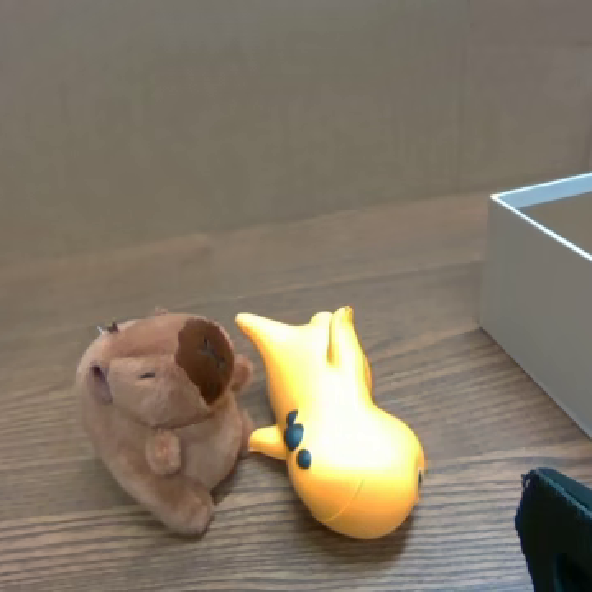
how far r the fingers from the brown plush animal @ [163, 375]
around 156 mm
Does the TCP fall short of the yellow toy after 80 mm along its heading? Reply YES or NO.
YES
hmm, the yellow toy... left of my hand or right?
right
